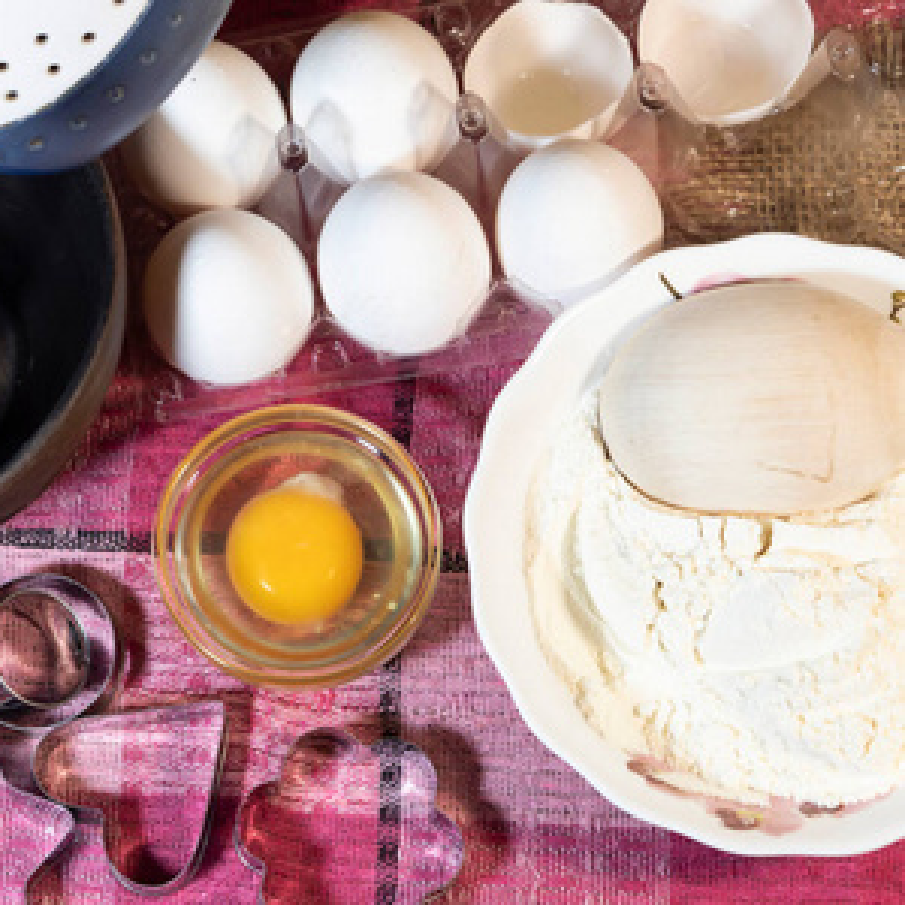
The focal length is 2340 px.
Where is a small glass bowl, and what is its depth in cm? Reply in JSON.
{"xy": [369, 505], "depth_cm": 62.0}
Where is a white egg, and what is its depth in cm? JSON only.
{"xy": [402, 263], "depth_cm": 58.2}
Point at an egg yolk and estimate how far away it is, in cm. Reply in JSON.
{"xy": [294, 556], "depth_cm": 60.2}
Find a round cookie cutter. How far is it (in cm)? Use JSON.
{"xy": [37, 653], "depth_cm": 61.9}
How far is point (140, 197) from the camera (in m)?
0.628
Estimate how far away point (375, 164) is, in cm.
60.8
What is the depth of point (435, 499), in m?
0.619
